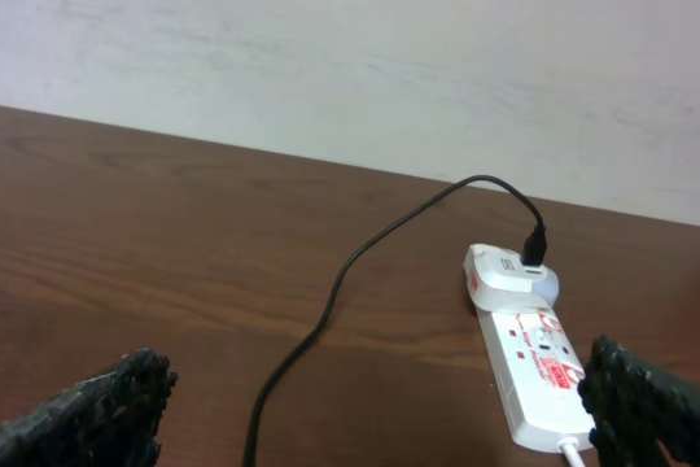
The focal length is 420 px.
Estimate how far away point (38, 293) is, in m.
0.316
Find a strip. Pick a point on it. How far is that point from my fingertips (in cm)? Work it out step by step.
Where the fingertips would meet: at (363, 386), depth ~ 9.5 cm
Strip: at (537, 378), depth ~ 29.0 cm
Ahead = object depth - fingertip depth = 29.0 - 9.5 = 19.5 cm
Right of the fingertips ~ 12.0 cm
Down from the fingertips ~ 6.7 cm
Straight-line distance = sqrt(ahead**2 + right**2 + down**2) = sqrt(19.5**2 + 12.0**2 + 6.7**2) = 23.9 cm
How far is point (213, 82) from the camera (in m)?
0.567
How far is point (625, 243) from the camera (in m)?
0.545
